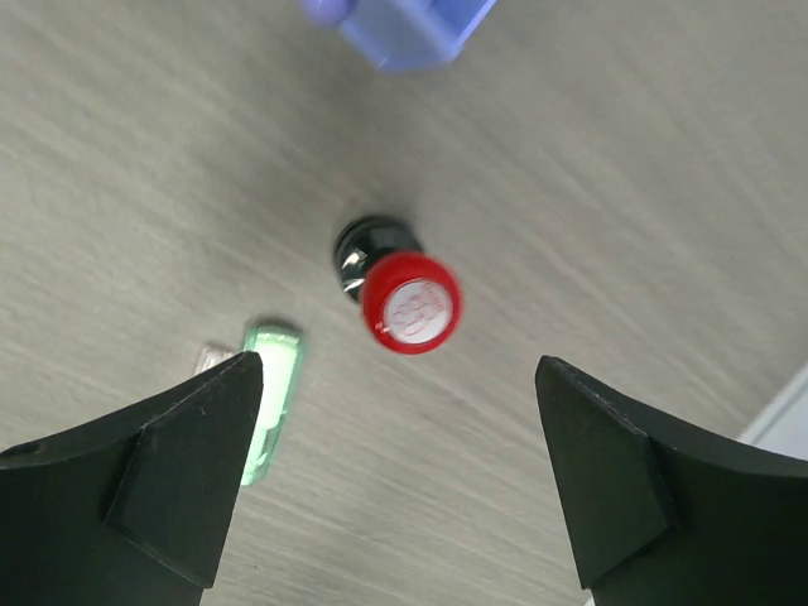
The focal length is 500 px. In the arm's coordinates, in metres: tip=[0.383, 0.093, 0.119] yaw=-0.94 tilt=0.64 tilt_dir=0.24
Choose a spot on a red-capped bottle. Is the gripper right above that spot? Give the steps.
Red-capped bottle: pixel (410, 302)
Where the gripper would land: (380, 336)
Gap right in the image ≈ 0.010 m
Gap up in the image ≈ 0.012 m
Image right, in the arm's axes = (cos(yaw), sin(yaw)) = (cos(-0.94), sin(-0.94)) = (0.590, -0.808)
Image up, in the arm's axes = (-sin(yaw), cos(yaw)) = (0.808, 0.590)
Move = gap right × image right + gap up × image up = 0.010 × (0.590, -0.808) + 0.012 × (0.808, 0.590) = (0.016, -0.001) m
Target = tip + move = (0.383, 0.093) + (0.016, -0.001) = (0.399, 0.092) m
Length of the move = √(0.016² + (-0.001)²) = 0.016 m
Lined up (within 0.02 m)? 0.016 < 0.02, so yes
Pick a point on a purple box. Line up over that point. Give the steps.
Purple box: pixel (404, 25)
Where the gripper would land: (380, 336)
Gap right in the image ≈ 0.008 m
Gap up in the image ≈ 0.096 m
Image right, in the arm's axes = (cos(yaw), sin(yaw)) = (cos(-0.94), sin(-0.94)) = (0.590, -0.808)
Image up, in the arm's axes = (-sin(yaw), cos(yaw)) = (0.808, 0.590)
Move = gap right × image right + gap up × image up = 0.008 × (0.590, -0.808) + 0.096 × (0.808, 0.590) = (0.082, 0.050) m
Target = tip + move = (0.383, 0.093) + (0.082, 0.050) = (0.465, 0.143) m
Length of the move = √(0.082² + 0.050²) = 0.096 m
Already lined up (within 0.02 m)? 0.096 ≥ 0.02, so no
